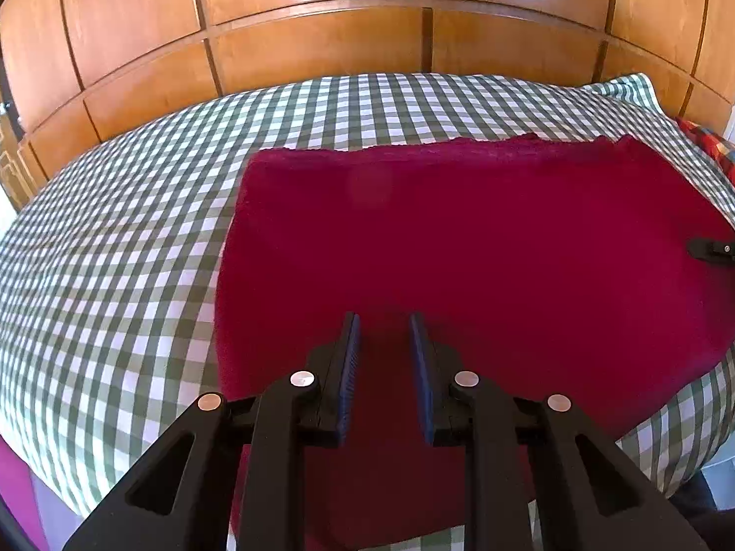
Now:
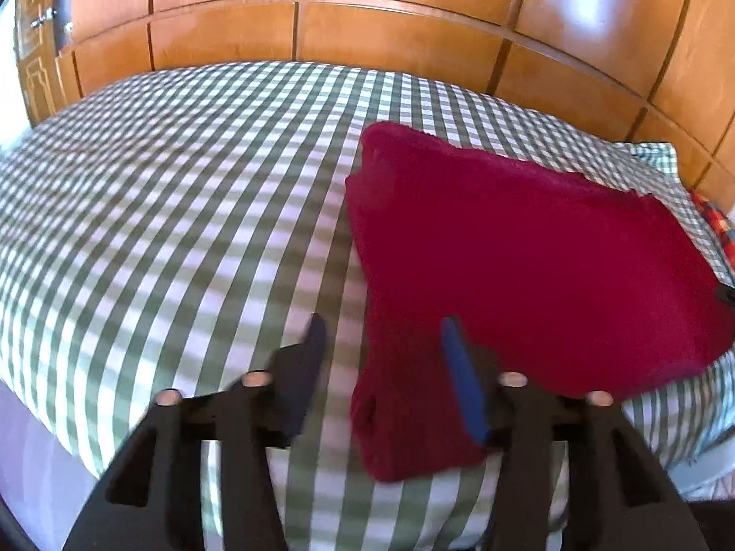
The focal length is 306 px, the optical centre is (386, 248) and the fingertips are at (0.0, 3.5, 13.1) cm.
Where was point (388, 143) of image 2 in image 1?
[265, 173]
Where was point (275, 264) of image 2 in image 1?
[170, 338]
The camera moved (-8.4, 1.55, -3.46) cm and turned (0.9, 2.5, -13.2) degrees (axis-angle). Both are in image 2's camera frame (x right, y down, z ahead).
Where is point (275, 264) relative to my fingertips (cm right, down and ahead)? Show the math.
Same point in image 1: (170, 338)
Lens distortion: too large to triangulate
Estimated depth ≈ 18.5 cm
Right of the camera ≈ -7.0 cm
Down from the camera ≈ 1.0 cm
Offset = (right, down, depth) - fingertips = (-7.0, 1.0, 18.5) - (0.0, 3.5, 13.1) = (-7.0, -2.5, 5.4) cm
Between the fingers? no
